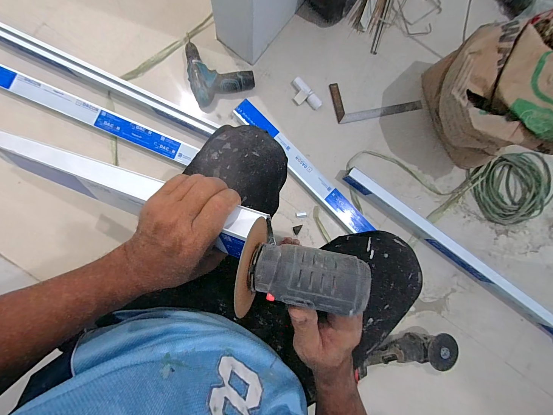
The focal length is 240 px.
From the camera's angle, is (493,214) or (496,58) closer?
(496,58)

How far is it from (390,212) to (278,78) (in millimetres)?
561

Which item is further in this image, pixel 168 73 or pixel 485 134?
pixel 168 73

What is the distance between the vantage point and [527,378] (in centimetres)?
78.7

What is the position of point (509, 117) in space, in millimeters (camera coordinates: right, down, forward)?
(562, -216, 587)

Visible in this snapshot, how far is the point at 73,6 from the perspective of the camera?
71.0 cm

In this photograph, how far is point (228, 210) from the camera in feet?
0.797

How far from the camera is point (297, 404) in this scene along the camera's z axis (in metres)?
0.280

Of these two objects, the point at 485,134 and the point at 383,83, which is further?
the point at 383,83

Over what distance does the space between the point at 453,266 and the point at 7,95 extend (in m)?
1.429

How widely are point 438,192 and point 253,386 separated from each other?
82.2 cm

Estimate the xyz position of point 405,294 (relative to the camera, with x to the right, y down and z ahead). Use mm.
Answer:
(183, 124, 346)

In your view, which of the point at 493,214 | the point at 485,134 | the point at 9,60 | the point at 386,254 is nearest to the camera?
the point at 386,254

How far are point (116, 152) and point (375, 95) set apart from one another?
33.04 inches

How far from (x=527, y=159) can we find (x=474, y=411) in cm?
89.4

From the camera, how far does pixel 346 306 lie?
19.5 centimetres

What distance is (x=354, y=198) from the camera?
0.785m

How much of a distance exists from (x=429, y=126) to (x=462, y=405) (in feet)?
3.349

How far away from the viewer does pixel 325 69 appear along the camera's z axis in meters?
0.806

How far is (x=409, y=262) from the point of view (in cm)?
35.4

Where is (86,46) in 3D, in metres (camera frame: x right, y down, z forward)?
(-0.557, -0.470, 0.712)

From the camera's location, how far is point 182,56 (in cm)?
73.8

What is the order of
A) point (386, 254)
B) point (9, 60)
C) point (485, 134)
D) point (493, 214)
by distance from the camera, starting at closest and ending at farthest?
point (386, 254) < point (485, 134) < point (9, 60) < point (493, 214)
